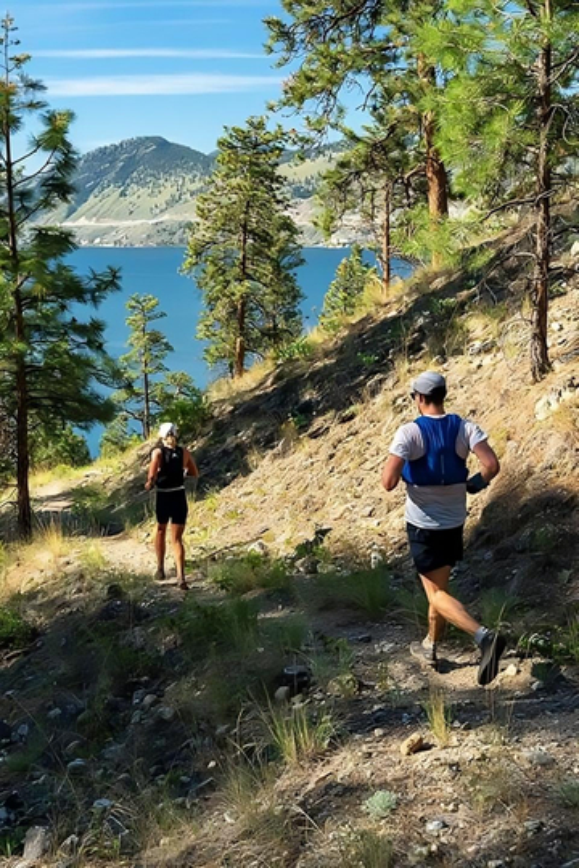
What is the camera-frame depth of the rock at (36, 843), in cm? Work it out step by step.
Edges: (36, 826), (36, 861)
Real span across the line of sight ≈ 22.2 cm
Span in the image = 861 - 826 = 35 px
Focal length ≈ 790 px
Distance from the camera = focal length * real span / span in the image = 790 * 22.2 / 35 = 501.1 cm
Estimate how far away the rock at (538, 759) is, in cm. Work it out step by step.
Edges: (523, 757), (553, 758)
Real span across the line of sight ≈ 16.1 cm
Span in the image = sqrt((553 - 523)^2 + (758 - 757)^2) = 30 px
Distance from the camera = focal length * real span / span in the image = 790 * 16.1 / 30 = 424.0 cm
